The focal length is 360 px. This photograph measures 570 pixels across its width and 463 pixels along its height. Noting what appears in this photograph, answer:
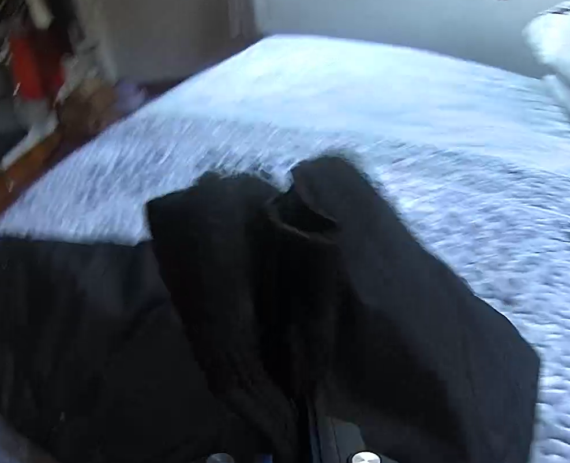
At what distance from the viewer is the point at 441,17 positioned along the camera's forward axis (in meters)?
1.551

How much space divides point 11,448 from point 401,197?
1.895 ft

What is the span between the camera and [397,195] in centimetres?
49.1

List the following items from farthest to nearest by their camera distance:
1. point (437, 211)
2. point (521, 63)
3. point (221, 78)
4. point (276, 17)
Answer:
1. point (276, 17)
2. point (521, 63)
3. point (221, 78)
4. point (437, 211)

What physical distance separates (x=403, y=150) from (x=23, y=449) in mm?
704

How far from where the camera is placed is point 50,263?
0.336 meters

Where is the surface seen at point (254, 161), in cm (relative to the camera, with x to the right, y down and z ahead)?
(-5.0, -11.7, 58.4)

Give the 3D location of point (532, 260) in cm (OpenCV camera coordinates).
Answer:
(31.3, 2.1, 37.0)

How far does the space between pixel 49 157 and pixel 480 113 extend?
255.5cm

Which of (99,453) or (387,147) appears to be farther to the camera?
(387,147)

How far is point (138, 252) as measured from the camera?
356mm

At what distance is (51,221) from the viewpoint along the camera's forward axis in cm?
52.8

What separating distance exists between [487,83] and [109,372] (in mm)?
1255

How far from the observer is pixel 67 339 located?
0.268m

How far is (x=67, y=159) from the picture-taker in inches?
29.13

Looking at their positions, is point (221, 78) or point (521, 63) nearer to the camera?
point (221, 78)

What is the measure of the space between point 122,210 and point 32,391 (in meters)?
0.324

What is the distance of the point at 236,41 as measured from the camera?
2.067m

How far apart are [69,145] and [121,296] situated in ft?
8.080

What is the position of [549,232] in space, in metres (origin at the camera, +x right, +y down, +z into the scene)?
(0.385, -0.019, 0.414)

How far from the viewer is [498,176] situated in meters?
0.535

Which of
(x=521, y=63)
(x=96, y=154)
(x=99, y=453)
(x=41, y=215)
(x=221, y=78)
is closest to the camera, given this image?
(x=99, y=453)

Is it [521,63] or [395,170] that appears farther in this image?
[521,63]
